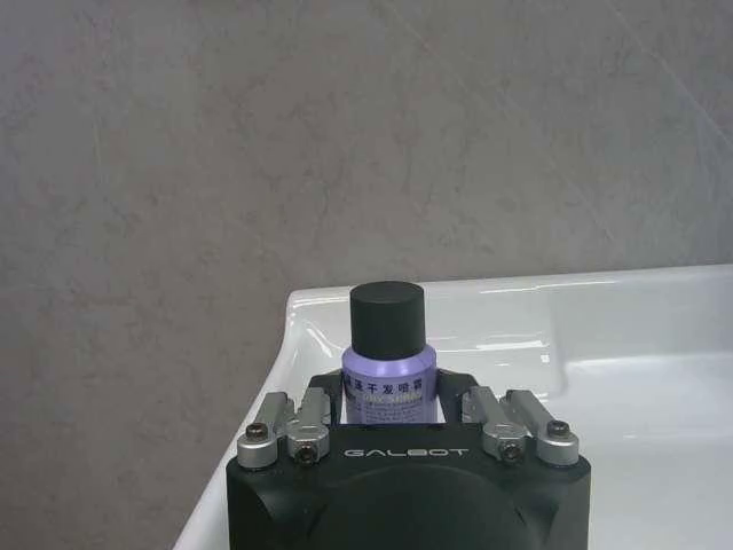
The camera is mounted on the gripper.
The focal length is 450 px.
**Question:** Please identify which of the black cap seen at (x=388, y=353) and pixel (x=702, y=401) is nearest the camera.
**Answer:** black cap seen at (x=388, y=353)

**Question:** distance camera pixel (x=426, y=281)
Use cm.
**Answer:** 38.0

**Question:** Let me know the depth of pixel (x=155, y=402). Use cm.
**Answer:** 42.9

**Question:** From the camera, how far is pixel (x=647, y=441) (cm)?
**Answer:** 27.4

